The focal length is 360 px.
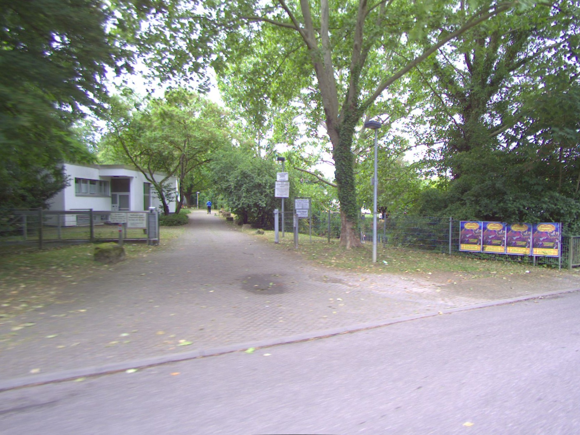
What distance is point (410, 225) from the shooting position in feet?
47.0

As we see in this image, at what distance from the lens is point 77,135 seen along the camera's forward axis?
58.8 m

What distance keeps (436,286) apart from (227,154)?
20.3m

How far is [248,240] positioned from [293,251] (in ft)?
12.9

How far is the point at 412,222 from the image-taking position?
13913 mm

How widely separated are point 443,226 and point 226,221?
1940 cm

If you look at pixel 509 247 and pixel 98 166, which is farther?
pixel 98 166

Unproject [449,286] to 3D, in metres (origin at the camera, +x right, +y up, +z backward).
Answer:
(3.50, -1.45, -7.73)

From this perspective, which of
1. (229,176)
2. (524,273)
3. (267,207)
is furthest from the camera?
(267,207)

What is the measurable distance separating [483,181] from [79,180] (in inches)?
985

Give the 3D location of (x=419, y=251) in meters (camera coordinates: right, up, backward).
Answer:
(4.57, -1.16, -12.53)

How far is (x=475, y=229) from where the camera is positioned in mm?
12190

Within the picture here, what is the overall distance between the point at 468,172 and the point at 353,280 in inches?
395

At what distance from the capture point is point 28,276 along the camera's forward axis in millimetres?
7476

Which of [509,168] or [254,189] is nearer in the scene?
[509,168]

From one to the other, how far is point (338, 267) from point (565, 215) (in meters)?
7.25

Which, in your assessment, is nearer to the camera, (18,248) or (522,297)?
(522,297)

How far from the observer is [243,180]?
2371cm

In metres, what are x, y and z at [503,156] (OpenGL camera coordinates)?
(8.25, 2.27, -13.61)

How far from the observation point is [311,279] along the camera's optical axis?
8.12 metres

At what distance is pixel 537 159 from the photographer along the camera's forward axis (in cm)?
1228

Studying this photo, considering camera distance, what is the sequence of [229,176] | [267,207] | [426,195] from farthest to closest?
[267,207] > [229,176] > [426,195]

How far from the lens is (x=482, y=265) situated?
10.4 metres
